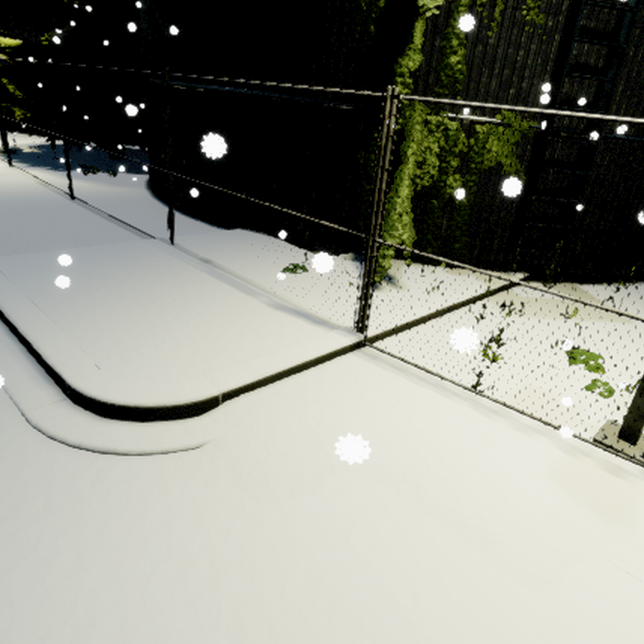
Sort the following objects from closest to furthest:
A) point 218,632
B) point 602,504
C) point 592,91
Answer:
point 218,632
point 602,504
point 592,91

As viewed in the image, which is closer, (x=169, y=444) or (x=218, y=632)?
(x=218, y=632)

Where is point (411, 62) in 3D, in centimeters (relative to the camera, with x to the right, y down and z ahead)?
(156, -448, 831)

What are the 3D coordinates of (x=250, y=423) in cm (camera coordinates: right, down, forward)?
(-69, 100, 473)

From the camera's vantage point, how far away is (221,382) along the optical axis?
501 cm

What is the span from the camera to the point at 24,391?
5.00 meters

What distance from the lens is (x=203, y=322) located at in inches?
250

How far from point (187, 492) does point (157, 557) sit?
628mm

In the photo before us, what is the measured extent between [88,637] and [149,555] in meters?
0.60

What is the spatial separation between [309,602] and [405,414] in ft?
7.52

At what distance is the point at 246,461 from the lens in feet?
14.2

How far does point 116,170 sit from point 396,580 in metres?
17.3

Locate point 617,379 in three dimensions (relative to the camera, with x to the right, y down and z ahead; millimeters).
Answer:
(3944, 780, 6211)

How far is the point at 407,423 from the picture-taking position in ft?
16.2

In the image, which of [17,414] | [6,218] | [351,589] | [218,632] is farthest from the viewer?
[6,218]

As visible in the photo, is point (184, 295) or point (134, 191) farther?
point (134, 191)

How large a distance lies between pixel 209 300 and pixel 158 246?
282cm

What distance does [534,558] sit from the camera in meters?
3.58

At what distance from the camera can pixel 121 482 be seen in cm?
408

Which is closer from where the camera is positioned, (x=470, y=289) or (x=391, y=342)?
(x=391, y=342)

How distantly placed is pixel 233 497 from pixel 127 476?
0.94 m

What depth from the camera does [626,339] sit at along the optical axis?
752 cm

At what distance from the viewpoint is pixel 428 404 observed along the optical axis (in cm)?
528
